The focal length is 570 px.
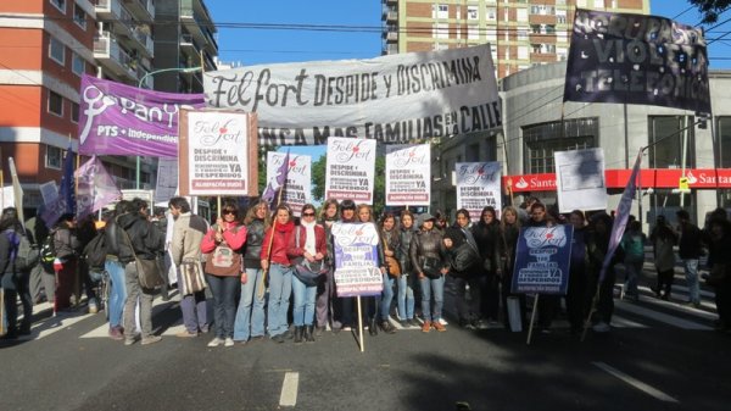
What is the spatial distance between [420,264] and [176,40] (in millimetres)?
54749

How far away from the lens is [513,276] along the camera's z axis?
7.99 m

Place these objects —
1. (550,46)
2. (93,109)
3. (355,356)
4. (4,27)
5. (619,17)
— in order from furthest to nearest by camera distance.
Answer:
(550,46), (4,27), (93,109), (619,17), (355,356)

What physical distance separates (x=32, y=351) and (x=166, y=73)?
53.0 meters

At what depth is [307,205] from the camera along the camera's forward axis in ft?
26.2

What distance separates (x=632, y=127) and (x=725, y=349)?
29727 mm

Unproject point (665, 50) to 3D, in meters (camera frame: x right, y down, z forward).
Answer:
(4.62, -2.38, 8.80)

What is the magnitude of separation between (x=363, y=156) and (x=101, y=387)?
23.0 feet

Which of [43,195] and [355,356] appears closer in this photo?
[355,356]

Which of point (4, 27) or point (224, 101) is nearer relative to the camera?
point (224, 101)

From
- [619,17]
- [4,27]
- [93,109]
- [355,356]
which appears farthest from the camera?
[4,27]

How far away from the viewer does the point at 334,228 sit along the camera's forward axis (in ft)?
25.0

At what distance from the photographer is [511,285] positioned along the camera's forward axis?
8.16m

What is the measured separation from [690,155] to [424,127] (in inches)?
1236

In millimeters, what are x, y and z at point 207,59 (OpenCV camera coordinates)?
(-19416, -17992, 70375)

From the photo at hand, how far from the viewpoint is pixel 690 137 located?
33.9m

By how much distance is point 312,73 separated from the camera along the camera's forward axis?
29.2 ft

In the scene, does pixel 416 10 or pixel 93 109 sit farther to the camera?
pixel 416 10

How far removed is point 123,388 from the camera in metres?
5.48

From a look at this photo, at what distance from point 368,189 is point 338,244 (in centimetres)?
436

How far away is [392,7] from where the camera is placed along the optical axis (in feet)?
257

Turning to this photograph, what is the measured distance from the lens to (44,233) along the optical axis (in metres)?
10.1

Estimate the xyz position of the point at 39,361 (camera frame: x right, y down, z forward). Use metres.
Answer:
(-3.76, 1.80, 6.59)
